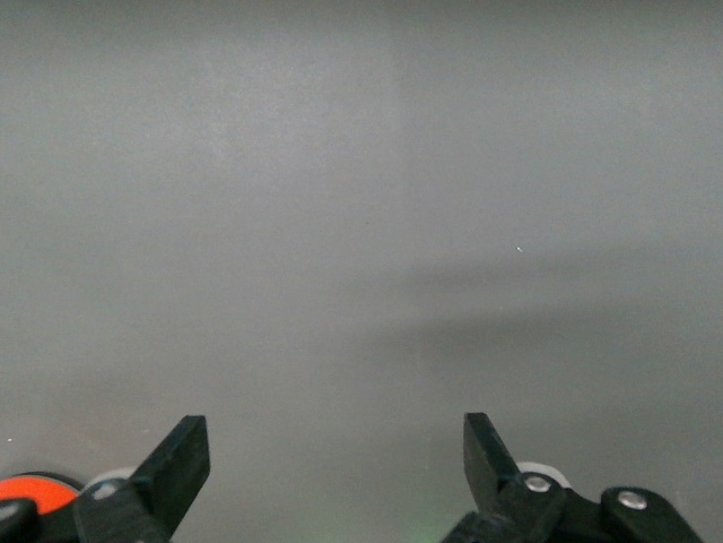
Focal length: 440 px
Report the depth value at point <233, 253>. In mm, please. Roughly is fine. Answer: 536 mm.
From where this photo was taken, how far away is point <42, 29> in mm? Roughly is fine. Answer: 479 mm.
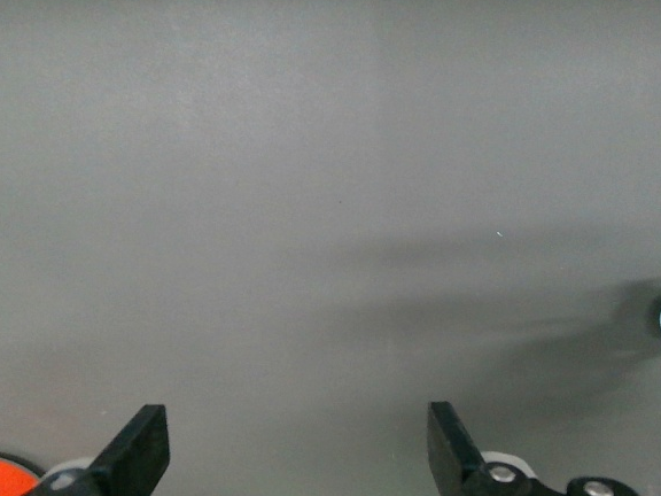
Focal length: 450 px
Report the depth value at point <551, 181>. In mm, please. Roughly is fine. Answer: 511 mm.
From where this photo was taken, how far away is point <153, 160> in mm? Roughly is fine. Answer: 497 mm.
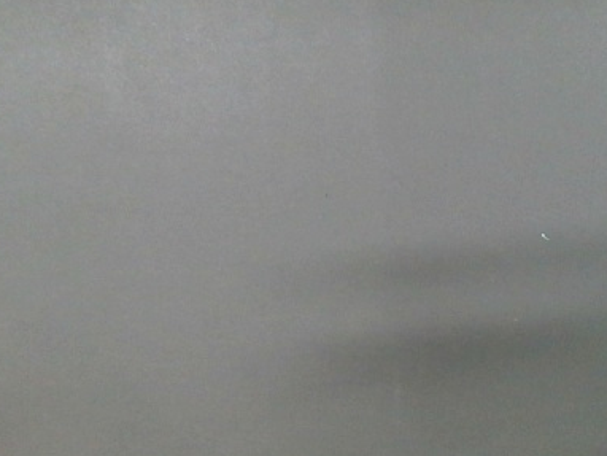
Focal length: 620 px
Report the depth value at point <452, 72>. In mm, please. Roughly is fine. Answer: 502 mm.
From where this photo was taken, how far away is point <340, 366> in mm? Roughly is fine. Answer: 544 mm.
